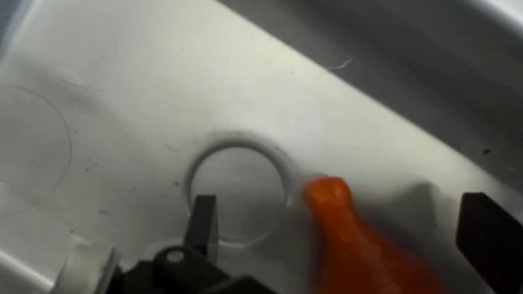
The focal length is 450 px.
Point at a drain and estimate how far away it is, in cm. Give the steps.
Position in the image: (236, 174)
Opposite edges: (211, 152), (268, 232)
Size in the image = sqrt((268 - 211)^2 + (232 - 152)^2) = 98 px
Real size: about 4.1 cm
Distance = focal length * real size / size in the image = 450 * 4.1 / 98 = 18.8 cm
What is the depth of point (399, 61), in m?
0.17
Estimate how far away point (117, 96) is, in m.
0.18
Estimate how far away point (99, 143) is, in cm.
18.4
